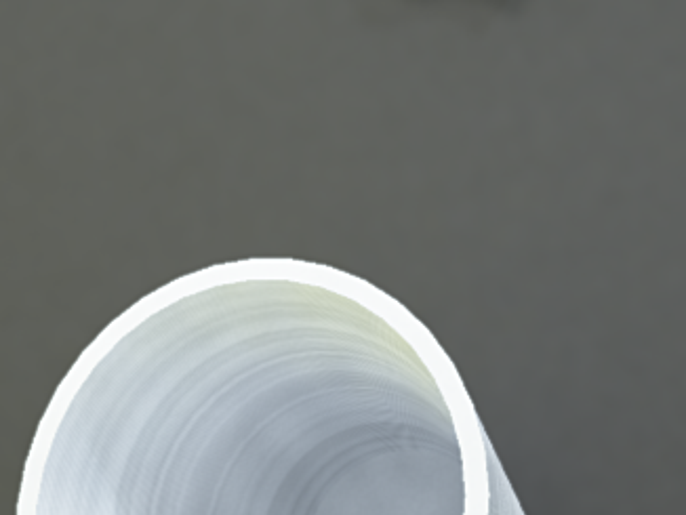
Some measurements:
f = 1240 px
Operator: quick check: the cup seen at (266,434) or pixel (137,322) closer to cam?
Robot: pixel (137,322)
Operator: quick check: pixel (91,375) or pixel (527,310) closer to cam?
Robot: pixel (91,375)
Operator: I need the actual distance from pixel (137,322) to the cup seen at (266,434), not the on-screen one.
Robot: around 1.9 inches
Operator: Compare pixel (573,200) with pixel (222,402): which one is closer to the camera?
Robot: pixel (222,402)
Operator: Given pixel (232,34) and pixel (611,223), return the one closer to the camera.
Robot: pixel (611,223)
